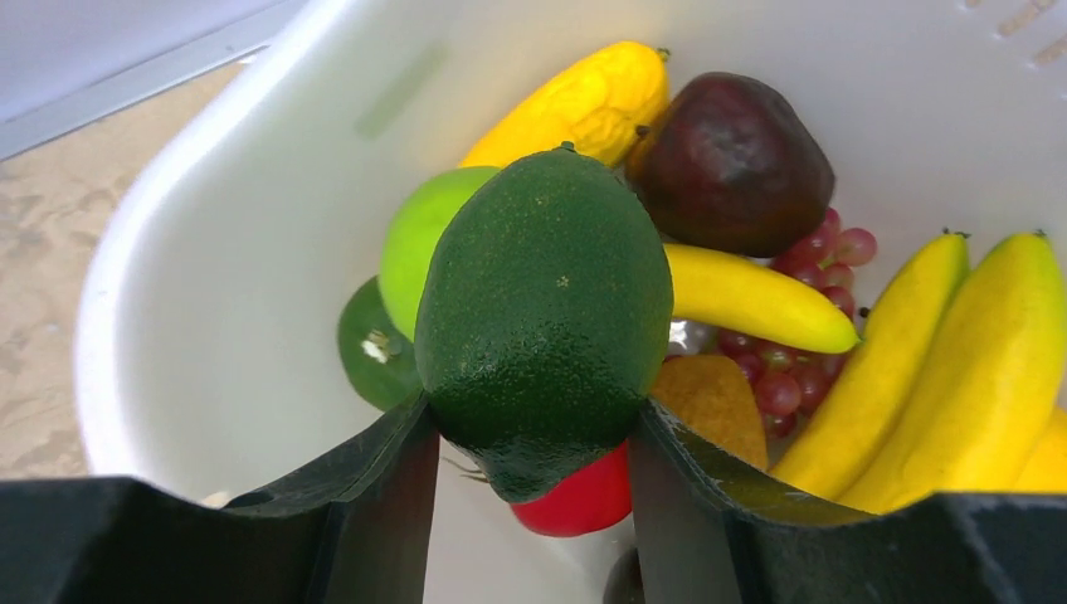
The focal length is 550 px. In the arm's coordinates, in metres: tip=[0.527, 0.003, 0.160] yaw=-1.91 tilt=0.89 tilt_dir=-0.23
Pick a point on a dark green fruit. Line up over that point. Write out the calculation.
Dark green fruit: pixel (544, 315)
Going straight down, the gripper lands at: (536, 406)
Offset right in the image ≈ 0.007 m
Offset up in the image ≈ 0.023 m
Image right, in the arm's axes = (cos(yaw), sin(yaw)) = (cos(-1.91), sin(-1.91)) = (-0.333, -0.943)
Image up, in the arm's axes = (-sin(yaw), cos(yaw)) = (0.943, -0.333)
Move = offset right * image right + offset up * image up = 0.007 * (-0.333, -0.943) + 0.023 * (0.943, -0.333) = (0.019, -0.014) m
New position = tip + move = (0.527, 0.003) + (0.019, -0.014) = (0.546, -0.011) m
Distance to move = sqrt(0.019^2 + (-0.014)^2) = 0.024 m
Lined up already (within 0.02 m)? 0.024 >= 0.02, so no
